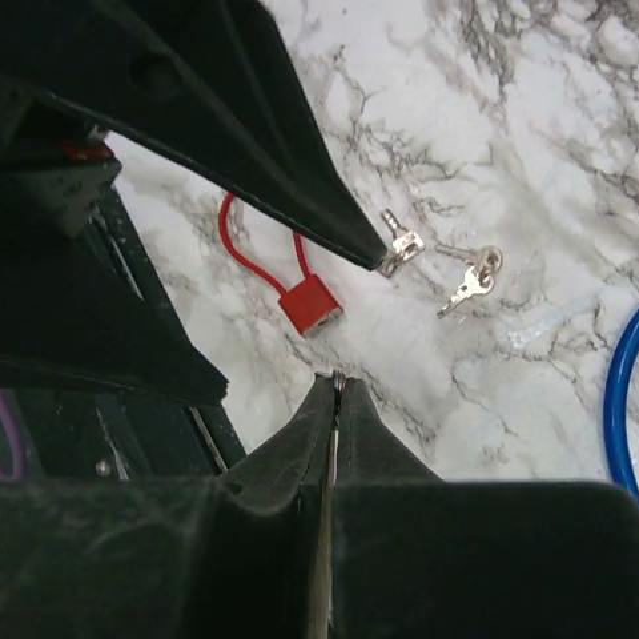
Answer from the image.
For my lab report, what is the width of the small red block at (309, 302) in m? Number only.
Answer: 0.032
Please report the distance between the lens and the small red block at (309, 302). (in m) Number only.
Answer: 0.350
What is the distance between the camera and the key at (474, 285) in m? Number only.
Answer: 0.341
